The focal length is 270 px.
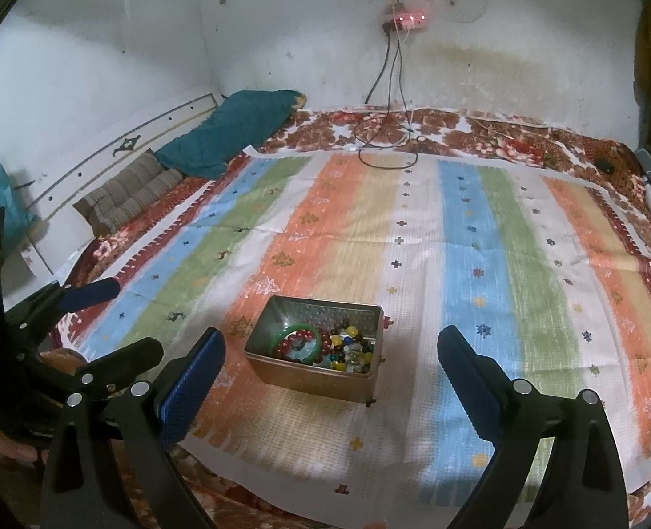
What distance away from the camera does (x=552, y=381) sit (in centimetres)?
23.1

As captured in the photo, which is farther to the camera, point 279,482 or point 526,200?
point 526,200

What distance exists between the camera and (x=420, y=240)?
0.46m

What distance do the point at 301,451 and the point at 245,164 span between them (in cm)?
84.2

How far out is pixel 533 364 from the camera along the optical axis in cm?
25.8

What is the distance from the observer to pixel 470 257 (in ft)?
1.35

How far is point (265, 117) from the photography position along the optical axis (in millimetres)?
961

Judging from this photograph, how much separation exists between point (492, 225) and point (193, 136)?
1001 millimetres

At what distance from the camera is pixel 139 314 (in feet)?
1.34

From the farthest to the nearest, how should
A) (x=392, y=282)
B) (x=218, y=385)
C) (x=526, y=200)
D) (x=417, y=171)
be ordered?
1. (x=417, y=171)
2. (x=526, y=200)
3. (x=392, y=282)
4. (x=218, y=385)

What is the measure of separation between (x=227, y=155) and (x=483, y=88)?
39.01 inches

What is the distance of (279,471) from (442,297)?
0.31m

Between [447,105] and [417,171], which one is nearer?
[417,171]

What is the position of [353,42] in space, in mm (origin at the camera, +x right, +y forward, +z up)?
(101, 822, 879)

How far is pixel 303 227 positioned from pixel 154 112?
94.4 cm

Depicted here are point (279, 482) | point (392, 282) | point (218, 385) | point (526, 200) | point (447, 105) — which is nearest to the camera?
point (279, 482)

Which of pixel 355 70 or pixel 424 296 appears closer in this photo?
pixel 424 296

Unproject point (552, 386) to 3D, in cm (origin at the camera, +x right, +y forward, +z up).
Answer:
(28.0, 22.6, -15.6)

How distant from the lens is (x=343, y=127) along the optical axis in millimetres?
927

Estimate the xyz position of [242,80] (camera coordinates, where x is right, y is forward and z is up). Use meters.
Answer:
(-0.418, 1.076, 0.893)

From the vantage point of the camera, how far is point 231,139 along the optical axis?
868 mm

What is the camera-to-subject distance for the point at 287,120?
3.426ft

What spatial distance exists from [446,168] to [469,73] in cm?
51.7
